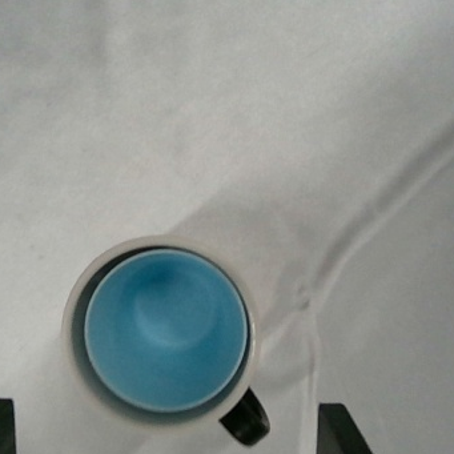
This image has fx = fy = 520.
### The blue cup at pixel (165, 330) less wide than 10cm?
yes

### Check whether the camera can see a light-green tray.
no

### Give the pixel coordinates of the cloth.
(369, 67)

